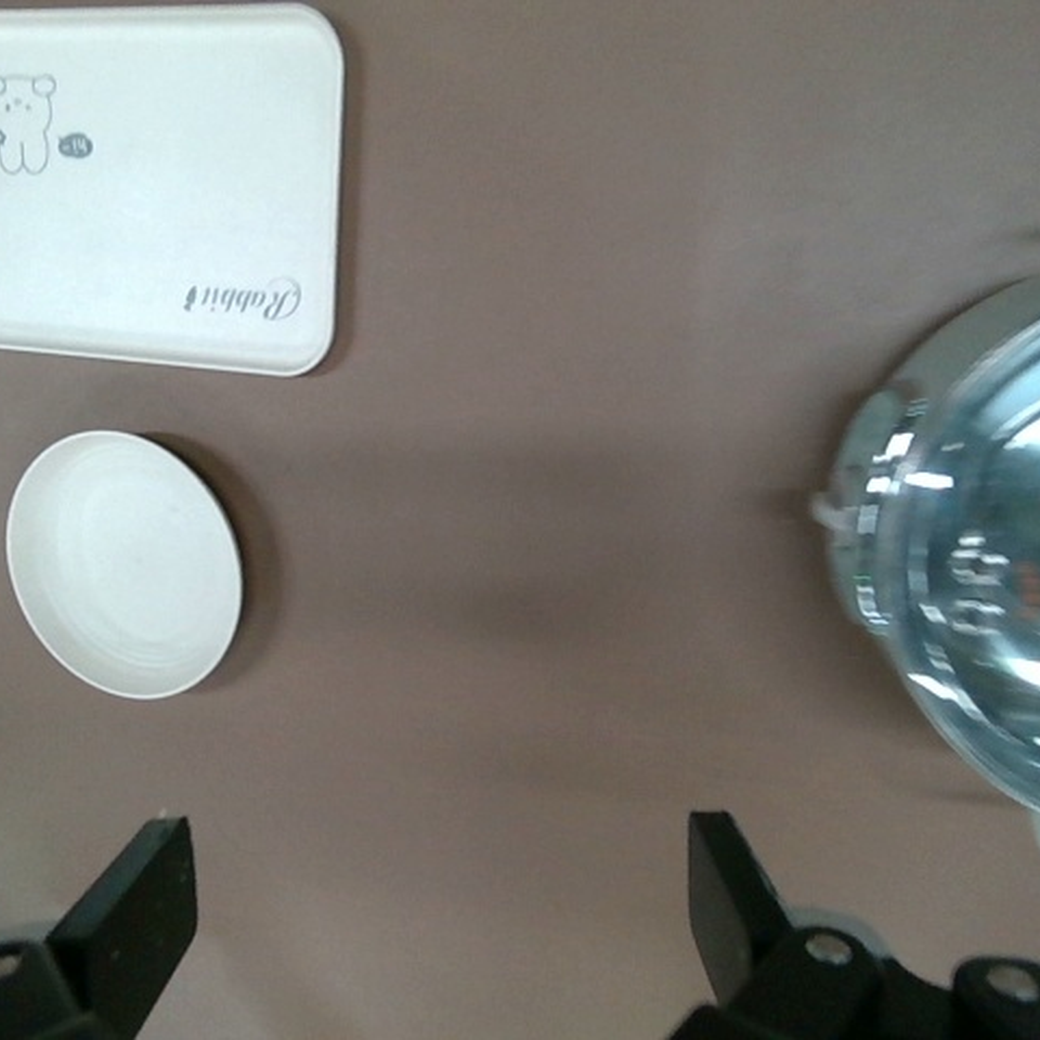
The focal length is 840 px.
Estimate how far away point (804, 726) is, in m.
0.509
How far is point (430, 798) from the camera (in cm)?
59.2
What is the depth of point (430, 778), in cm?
58.9
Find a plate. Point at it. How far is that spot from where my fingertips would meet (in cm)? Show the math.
Where the fingertips would meet: at (441, 828), depth ≈ 16.4 cm
Plate: at (124, 557), depth ≈ 61.9 cm
Ahead = object depth − fingertip depth = 61.9 − 16.4 = 45.5 cm
Right of the fingertips ≈ -26.5 cm
Down from the fingertips ≈ -3.4 cm
Straight-line distance = √(ahead² + right² + down²) = √(45.5² + (-26.5)² + (-3.4)²) = 52.8 cm
